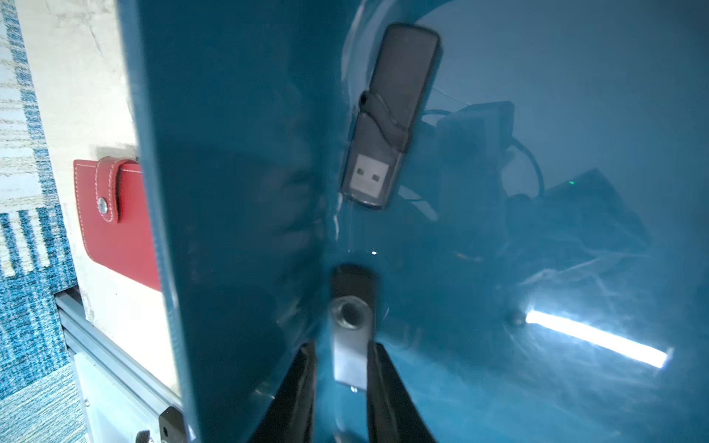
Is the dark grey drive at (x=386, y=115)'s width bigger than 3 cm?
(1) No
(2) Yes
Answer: 1
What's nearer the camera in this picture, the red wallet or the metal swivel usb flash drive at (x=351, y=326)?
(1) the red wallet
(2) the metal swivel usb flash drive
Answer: 2
